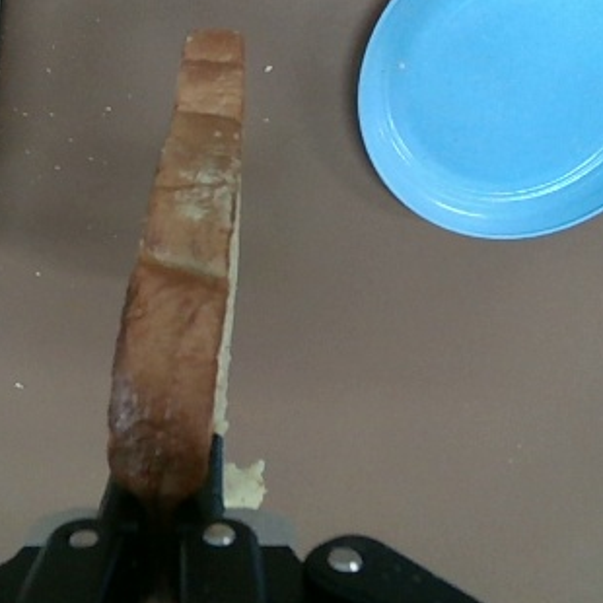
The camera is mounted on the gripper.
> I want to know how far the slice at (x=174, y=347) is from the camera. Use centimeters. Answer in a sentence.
The z-distance from the camera to the slice at (x=174, y=347) is 12.6cm.
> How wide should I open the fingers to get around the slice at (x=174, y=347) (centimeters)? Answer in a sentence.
The slice at (x=174, y=347) measures 1.7cm across.
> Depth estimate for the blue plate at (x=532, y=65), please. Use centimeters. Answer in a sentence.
Relative to the camera, the blue plate at (x=532, y=65) sits at a depth of 45.5cm.
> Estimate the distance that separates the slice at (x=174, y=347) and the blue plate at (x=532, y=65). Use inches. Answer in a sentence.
The distance of the slice at (x=174, y=347) from the blue plate at (x=532, y=65) is about 15.7in.
